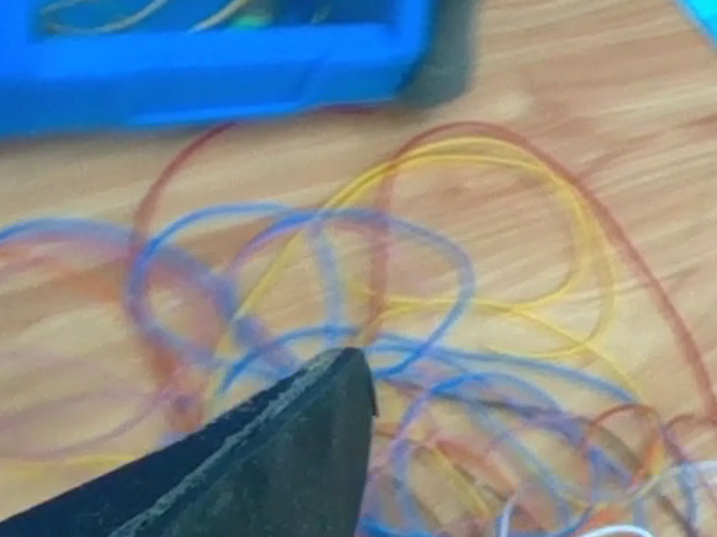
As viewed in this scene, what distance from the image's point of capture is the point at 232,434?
117 millimetres

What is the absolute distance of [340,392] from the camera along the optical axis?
14.0 centimetres

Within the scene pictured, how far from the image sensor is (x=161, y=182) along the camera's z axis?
0.45 metres

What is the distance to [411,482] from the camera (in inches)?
16.26

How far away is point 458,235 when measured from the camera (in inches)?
18.98

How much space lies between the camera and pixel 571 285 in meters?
0.49

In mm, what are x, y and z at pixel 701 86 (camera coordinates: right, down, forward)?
(181, -97, 592)

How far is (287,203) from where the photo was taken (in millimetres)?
462

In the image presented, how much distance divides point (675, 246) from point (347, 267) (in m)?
0.16

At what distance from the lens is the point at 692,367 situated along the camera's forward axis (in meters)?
0.49

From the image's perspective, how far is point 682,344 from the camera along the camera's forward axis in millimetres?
493

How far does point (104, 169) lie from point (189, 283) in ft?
0.17

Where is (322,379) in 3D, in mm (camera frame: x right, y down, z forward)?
(-3, 12, 135)

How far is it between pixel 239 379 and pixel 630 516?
0.508 feet

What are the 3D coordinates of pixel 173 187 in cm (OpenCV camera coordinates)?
(-6.4, -3.0, 44.8)
